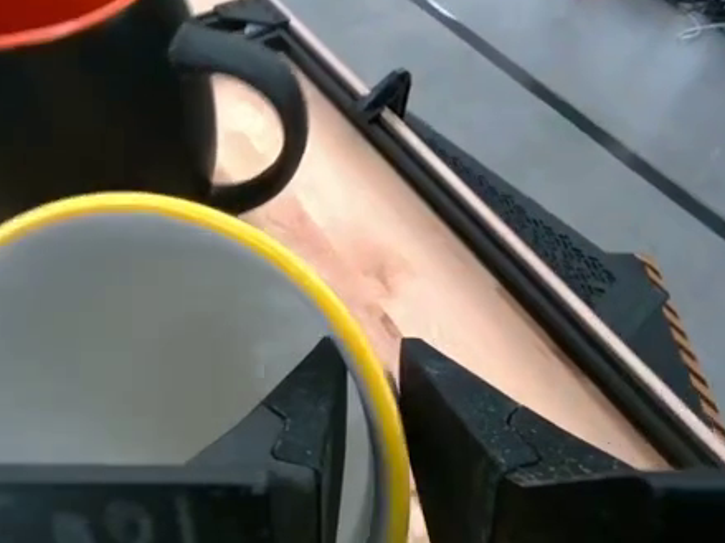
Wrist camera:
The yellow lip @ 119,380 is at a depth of 12 cm.
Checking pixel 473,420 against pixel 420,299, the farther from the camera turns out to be pixel 420,299.
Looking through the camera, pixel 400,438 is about 9 cm away.
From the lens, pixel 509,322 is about 42 cm away.
